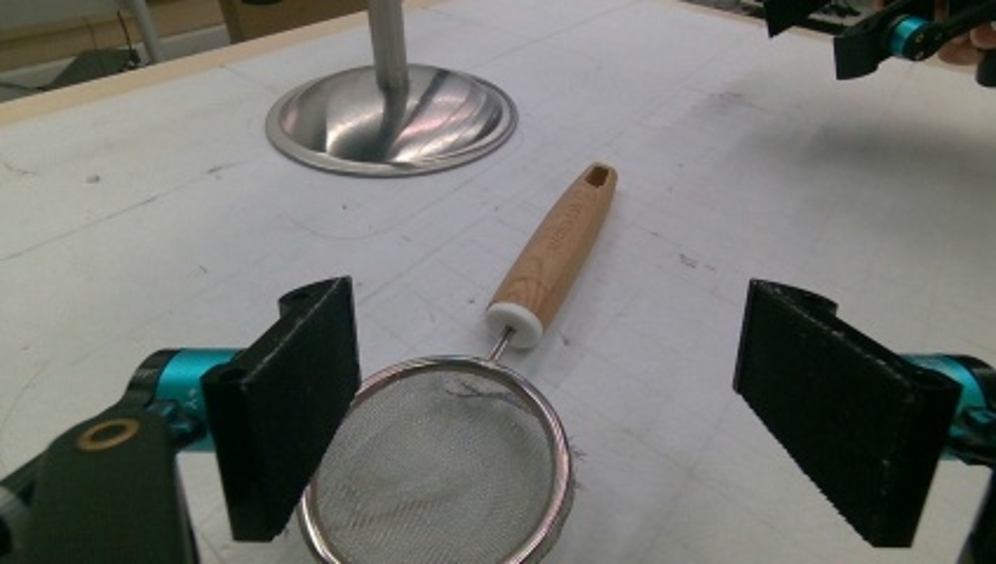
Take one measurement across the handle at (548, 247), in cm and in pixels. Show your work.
Real size ≈ 2.2 cm
Edge pixels: (531, 237), (580, 266)
Size in the image = √((580 - 531)² + (266 - 237)²) = 57 px
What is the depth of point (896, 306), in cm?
20.6
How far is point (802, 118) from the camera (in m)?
0.336
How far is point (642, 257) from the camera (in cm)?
22.2
